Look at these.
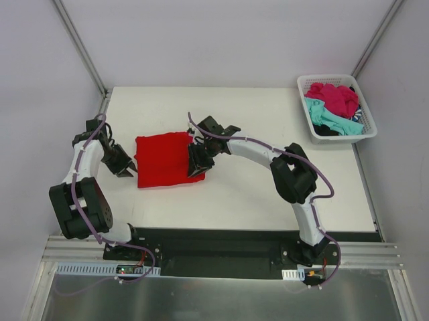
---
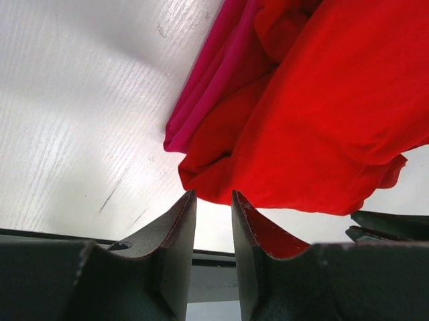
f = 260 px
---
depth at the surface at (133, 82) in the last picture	17.2cm.
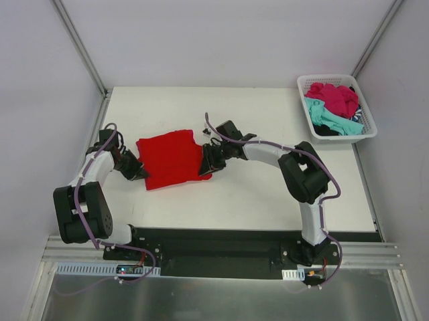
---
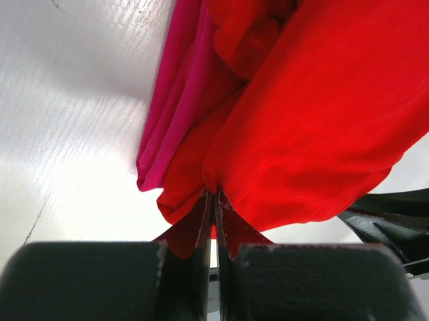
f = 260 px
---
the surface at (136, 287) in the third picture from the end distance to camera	5.2cm.
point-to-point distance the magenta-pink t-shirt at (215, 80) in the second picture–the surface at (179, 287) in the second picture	11.6cm.
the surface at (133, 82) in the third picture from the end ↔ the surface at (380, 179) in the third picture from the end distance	24.3cm.
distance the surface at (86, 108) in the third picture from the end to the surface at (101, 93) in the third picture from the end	1.6cm.
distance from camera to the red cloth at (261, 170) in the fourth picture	15.5cm.
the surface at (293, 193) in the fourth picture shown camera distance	18.0cm.
